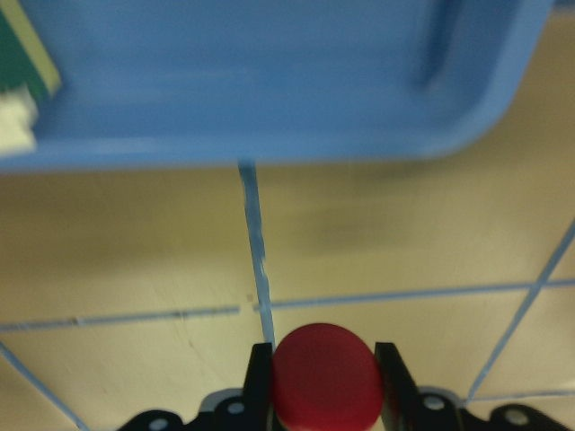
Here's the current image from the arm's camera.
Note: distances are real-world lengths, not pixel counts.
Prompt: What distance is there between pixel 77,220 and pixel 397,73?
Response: 21.4cm

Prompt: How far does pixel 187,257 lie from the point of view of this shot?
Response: 30.1cm

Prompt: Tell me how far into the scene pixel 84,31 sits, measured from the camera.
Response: 18.7cm

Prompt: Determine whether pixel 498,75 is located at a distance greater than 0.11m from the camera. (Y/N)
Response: Y

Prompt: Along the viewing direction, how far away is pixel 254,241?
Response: 29.5cm

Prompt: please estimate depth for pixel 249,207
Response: 27.2cm

